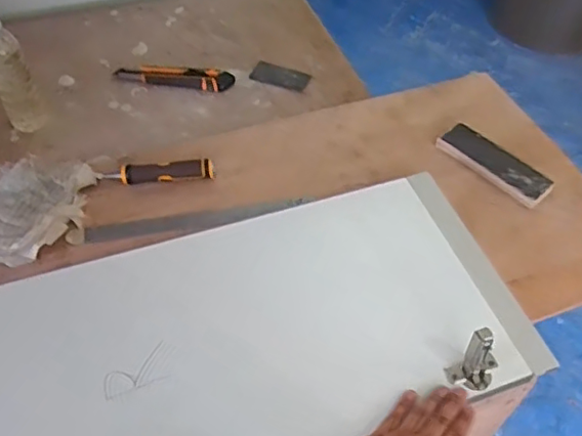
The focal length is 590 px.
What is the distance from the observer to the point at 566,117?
7.123 feet

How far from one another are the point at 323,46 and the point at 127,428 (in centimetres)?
73.9

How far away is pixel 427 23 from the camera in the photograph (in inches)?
96.69

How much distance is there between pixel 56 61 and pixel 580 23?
213.3cm

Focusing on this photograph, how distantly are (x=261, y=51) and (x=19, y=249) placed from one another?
1.809 ft

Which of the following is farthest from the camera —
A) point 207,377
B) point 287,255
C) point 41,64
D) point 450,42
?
point 450,42

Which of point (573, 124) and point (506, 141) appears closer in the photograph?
point (506, 141)

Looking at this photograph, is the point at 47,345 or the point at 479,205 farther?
the point at 479,205

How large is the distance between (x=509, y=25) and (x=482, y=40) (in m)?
0.16

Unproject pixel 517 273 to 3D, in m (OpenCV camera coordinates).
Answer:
(0.305, 0.075, 0.789)

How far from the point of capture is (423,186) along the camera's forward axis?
836 millimetres

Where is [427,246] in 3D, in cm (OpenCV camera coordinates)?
(17.4, 3.6, 74.8)

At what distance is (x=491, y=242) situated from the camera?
0.82 meters

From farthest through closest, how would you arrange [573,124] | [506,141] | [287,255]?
[573,124], [506,141], [287,255]

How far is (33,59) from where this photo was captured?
1.05 meters

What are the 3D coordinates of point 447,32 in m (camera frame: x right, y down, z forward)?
(0.636, -0.757, 2.393)

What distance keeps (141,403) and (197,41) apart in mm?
704

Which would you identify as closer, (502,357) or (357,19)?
(502,357)

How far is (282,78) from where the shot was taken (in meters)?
1.04

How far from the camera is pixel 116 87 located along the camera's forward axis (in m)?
1.01

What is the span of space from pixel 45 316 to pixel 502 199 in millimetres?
635

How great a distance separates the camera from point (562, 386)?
153.0cm

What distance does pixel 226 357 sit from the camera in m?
0.66
